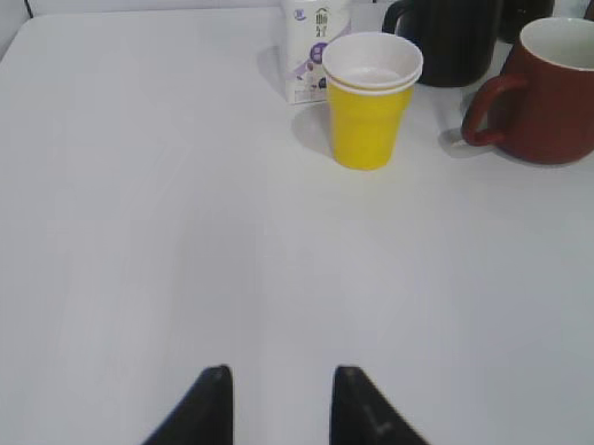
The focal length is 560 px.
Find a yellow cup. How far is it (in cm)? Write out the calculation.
Pixel: (373, 69)
Endpoints: (372, 33), (372, 169)
Span in the image = 169 - 33 = 136 px
True span: about 10.0 cm
Depth = focal length * true span / span in the image = 560 * 10.0 / 136 = 41.2 cm
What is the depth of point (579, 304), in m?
0.348
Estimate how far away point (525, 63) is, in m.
0.409
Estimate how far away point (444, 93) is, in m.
0.517
